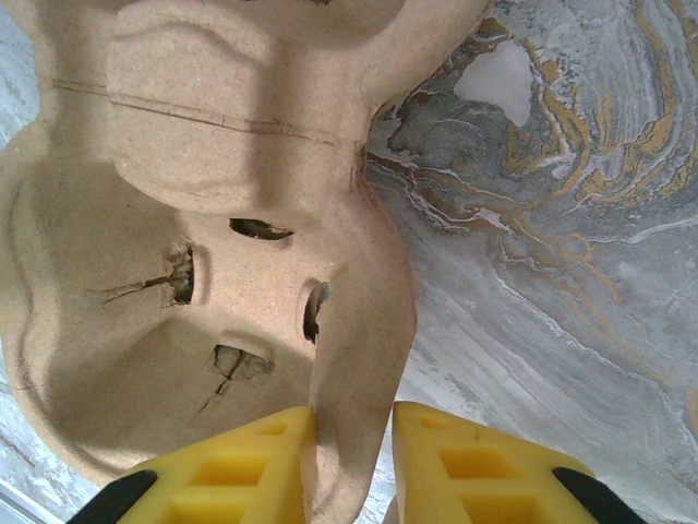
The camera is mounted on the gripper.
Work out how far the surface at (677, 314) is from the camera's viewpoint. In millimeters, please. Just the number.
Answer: 119
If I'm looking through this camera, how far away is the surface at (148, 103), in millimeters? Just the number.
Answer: 80
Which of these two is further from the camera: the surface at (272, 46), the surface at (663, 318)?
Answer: surface at (663, 318)
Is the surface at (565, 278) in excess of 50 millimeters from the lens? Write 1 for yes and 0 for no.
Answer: 1
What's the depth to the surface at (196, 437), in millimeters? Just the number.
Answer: 120
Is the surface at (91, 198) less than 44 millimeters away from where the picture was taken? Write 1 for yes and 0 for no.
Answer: 0
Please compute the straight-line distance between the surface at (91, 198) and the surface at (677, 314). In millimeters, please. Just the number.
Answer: 163
